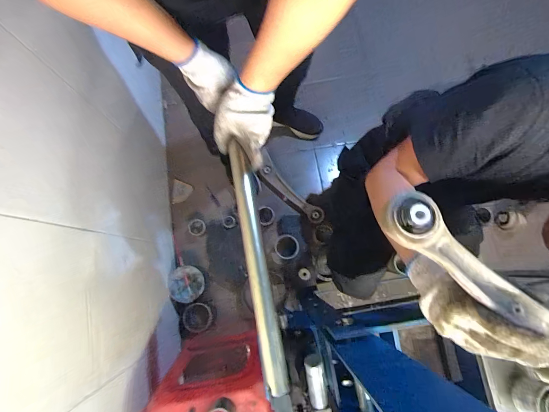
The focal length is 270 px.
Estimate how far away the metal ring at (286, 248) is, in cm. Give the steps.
Edge pixels: (286, 234), (286, 260)
Physical size ≈ 9.7 cm
Apparent size = 260 − 234 = 26 px
Distance from the camera = focal length × physical size ÷ apparent size = 270 × 9.7 ÷ 26 = 100.7 cm
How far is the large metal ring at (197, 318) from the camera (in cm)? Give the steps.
Edge pixels: (181, 318), (213, 318)
Physical size ≈ 11.8 cm
Apparent size = 213 − 181 = 32 px
Distance from the camera = focal length × physical size ÷ apparent size = 270 × 11.8 ÷ 32 = 99.6 cm
